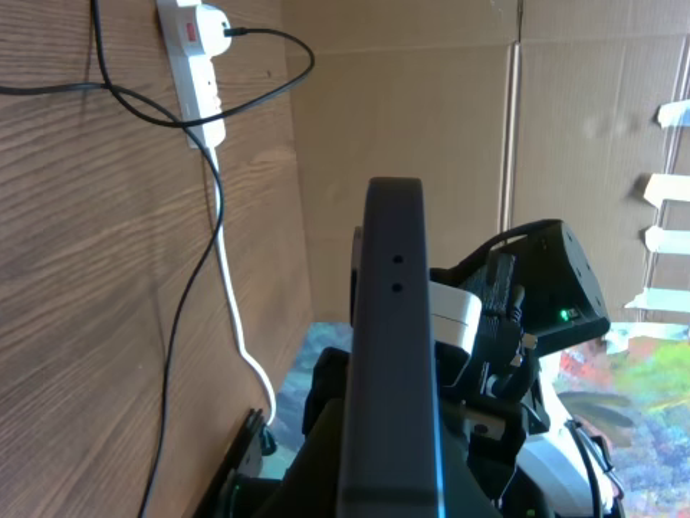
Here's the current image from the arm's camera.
Question: Relative to the camera, is the spot at (45, 88) farther off than the spot at (281, 239)? (Y/N)
Answer: N.

Question: How far off is the spot at (338, 210) from whoever took this picture?
Answer: 40.2in.

Question: Tell me the distance from the viewpoint to the spot at (19, 45).
Answer: 13.2in.

Question: Estimate depth: the spot at (634, 97).
Answer: 33.1in.

Question: Estimate how far the spot at (45, 88) lies from the spot at (283, 335) in the physical scene.
Answer: 24.1in.

Question: In the actual world, the spot at (281, 239) is how far from the spot at (634, 97)?
Answer: 28.0in.

Question: Work out which of the spot at (283, 335) and the spot at (419, 294) is closer to the camera.
Answer: The spot at (419, 294).

